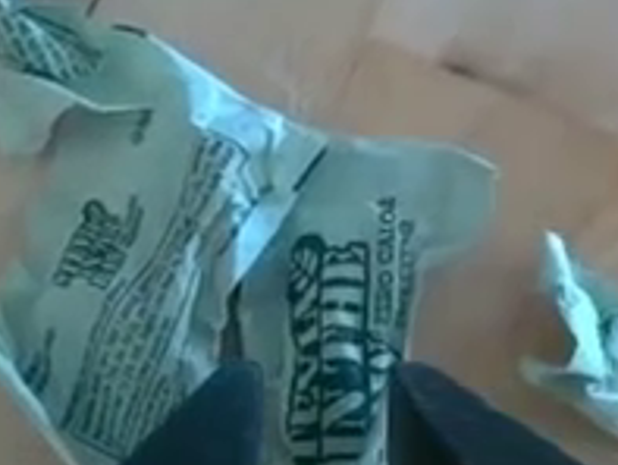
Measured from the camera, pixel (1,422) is 11.7 cm away.
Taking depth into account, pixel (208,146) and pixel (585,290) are 4.7 cm apart.
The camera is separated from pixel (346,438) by 11.1 cm.
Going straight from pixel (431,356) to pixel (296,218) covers 2.4 cm.
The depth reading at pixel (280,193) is 12.0 cm.
